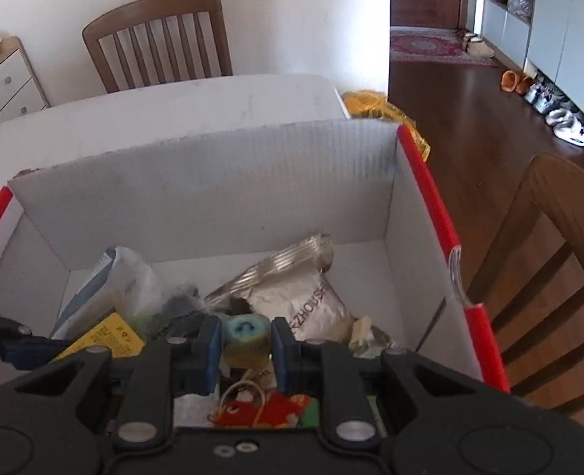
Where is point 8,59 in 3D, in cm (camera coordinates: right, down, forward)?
(-96.7, -63.4, 89.6)

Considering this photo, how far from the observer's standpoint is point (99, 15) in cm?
94.8

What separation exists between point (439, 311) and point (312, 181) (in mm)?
118

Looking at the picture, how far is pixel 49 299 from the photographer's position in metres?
0.250

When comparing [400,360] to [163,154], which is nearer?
[400,360]

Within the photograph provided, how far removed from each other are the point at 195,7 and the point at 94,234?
93.6cm

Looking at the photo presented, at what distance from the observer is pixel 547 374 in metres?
0.345

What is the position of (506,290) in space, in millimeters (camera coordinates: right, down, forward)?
(690, 165, 1028)

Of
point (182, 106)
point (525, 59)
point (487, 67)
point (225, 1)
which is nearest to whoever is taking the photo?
point (182, 106)

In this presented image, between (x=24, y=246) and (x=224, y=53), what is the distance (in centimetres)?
98.3

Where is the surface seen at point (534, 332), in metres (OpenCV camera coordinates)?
(0.309, 0.116, 0.381)

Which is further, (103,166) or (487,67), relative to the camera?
(487,67)

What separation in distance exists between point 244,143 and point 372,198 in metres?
0.096

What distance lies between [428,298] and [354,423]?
13.9 cm

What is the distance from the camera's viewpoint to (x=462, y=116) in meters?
1.722

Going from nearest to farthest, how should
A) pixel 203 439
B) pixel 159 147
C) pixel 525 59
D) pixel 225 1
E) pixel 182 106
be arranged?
pixel 203 439, pixel 159 147, pixel 182 106, pixel 225 1, pixel 525 59

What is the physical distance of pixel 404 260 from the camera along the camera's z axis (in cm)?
22.7

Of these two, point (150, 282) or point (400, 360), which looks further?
point (150, 282)

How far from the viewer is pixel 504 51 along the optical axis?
205.3 centimetres

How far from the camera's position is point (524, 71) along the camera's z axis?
1.866 m

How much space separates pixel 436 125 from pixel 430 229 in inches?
67.77

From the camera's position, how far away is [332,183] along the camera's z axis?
241 mm

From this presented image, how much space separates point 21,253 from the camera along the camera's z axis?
0.726 ft
